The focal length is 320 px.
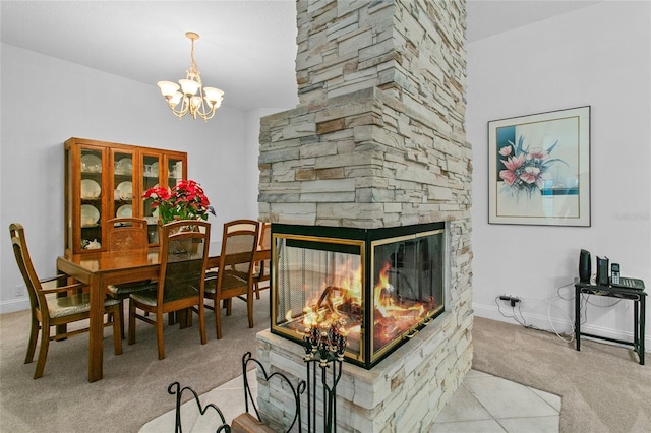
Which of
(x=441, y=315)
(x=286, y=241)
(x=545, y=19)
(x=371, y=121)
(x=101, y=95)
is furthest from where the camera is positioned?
(x=101, y=95)

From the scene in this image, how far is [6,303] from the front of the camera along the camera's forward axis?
335 cm

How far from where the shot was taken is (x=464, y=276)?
210 centimetres

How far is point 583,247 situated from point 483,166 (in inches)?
43.1

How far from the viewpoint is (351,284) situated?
1.36 m

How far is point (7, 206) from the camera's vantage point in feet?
11.0

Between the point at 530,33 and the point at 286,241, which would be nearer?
the point at 286,241

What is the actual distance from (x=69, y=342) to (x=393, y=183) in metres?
2.91

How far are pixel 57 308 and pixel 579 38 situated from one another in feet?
14.6

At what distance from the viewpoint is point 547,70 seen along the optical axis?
9.25ft

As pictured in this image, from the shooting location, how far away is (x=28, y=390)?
6.22 feet

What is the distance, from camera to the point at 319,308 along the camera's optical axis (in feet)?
4.82

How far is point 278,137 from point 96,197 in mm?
3251

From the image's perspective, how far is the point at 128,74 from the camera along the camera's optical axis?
3.99m

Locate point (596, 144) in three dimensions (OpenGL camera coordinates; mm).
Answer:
(2240, 592, -2639)

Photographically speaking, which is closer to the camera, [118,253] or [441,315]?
[441,315]

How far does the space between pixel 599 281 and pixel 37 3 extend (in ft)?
16.2

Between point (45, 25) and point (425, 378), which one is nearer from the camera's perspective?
point (425, 378)

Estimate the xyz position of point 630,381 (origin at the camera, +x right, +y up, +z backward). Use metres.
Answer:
(1.93, -1.05, -2.02)

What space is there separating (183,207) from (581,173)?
11.1 feet

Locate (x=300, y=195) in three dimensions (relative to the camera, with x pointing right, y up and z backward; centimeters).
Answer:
(-11, 9, -143)

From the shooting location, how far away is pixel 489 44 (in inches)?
122

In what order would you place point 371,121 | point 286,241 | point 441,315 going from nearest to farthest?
point 371,121
point 286,241
point 441,315
